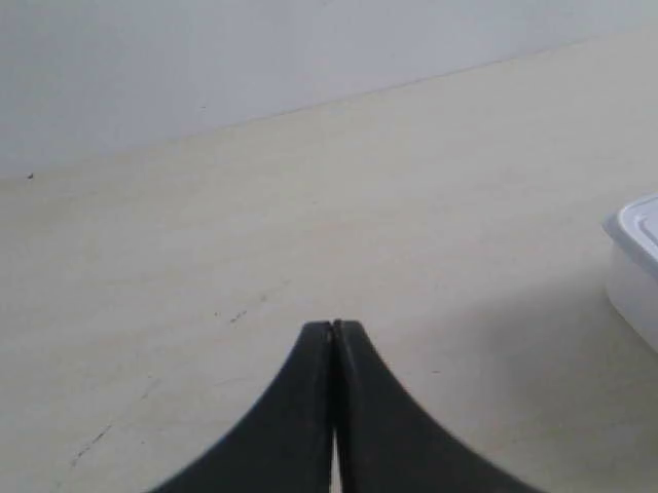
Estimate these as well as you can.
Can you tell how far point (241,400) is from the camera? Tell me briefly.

Maybe 12.5 inches.

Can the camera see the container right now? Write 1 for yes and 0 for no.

1

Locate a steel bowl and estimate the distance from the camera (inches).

I don't see a steel bowl.

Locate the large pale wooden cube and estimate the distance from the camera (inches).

This photo doesn't show any large pale wooden cube.

